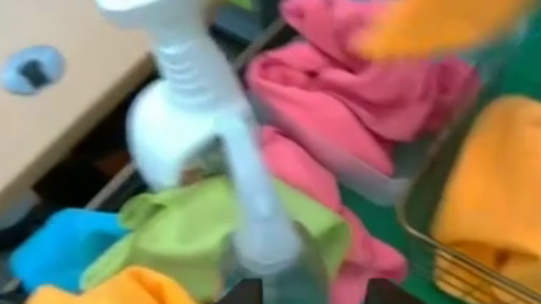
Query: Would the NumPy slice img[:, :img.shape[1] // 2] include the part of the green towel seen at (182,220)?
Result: yes
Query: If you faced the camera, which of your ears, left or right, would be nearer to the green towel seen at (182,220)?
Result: right
